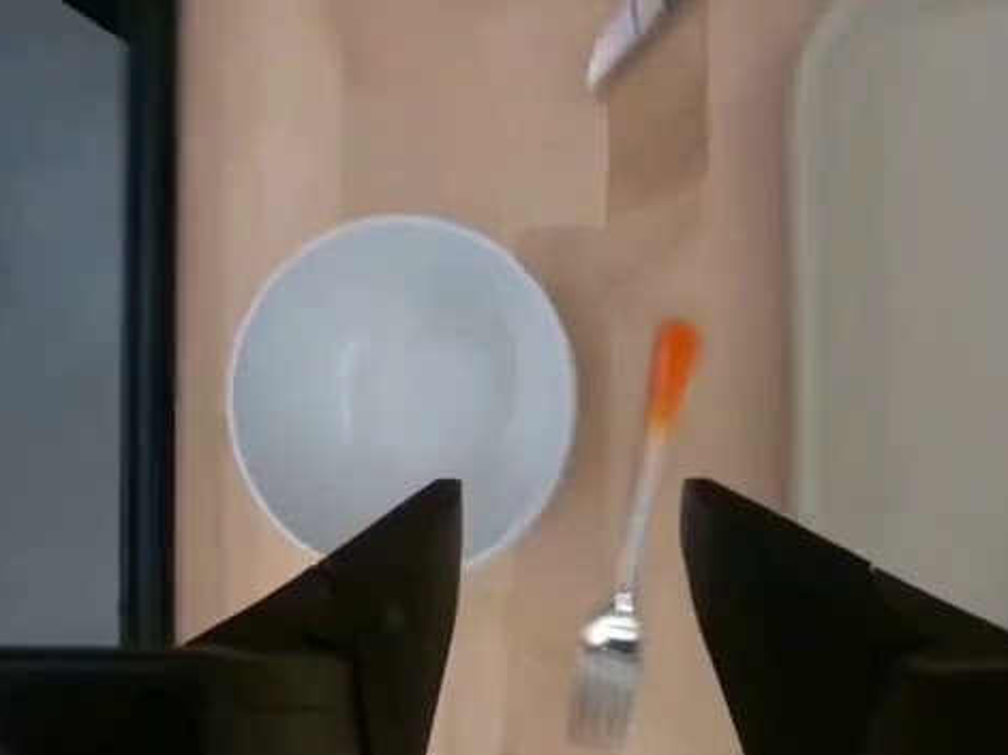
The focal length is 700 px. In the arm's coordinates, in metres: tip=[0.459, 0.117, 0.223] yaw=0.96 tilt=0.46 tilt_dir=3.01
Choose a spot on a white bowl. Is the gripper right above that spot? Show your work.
White bowl: pixel (401, 386)
Where the gripper would land: (642, 456)
Error right in the image ≈ -0.120 m
Error up in the image ≈ 0.036 m
Image right, in the arm's axes = (cos(yaw), sin(yaw)) = (cos(0.96), sin(0.96)) = (0.574, 0.819)
Image up, in the arm's axes = (-sin(yaw), cos(yaw)) = (-0.819, 0.574)
Move = error right × image right + error up × image up = -0.120 × (0.574, 0.819) + 0.036 × (-0.819, 0.574) = (-0.098, -0.078) m
Goal = tip + move = (0.459, 0.117) + (-0.098, -0.078) = (0.361, 0.039) m
Distance to move = √((-0.098)² + (-0.078)²) = 0.125 m
Lined up (within 0.02 m)? 0.125 ≥ 0.02, so no
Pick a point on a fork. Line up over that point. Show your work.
Fork: pixel (632, 533)
Where the gripper would land: (642, 456)
Error right in the image ≈ -0.005 m
Error up in the image ≈ -0.036 m
Image right, in the arm's axes = (cos(yaw), sin(yaw)) = (cos(0.96), sin(0.96)) = (0.574, 0.819)
Image up, in the arm's axes = (-sin(yaw), cos(yaw)) = (-0.819, 0.574)
Move = error right × image right + error up × image up = -0.005 × (0.574, 0.819) + (-0.036) × (-0.819, 0.574) = (0.027, -0.025) m
Goal = tip + move = (0.459, 0.117) + (0.027, -0.025) = (0.486, 0.092) m
Distance to move = √(0.027² + (-0.025)²) = 0.037 m
Lined up before moving (within 0.02 m)? 0.037 ≥ 0.02, so no
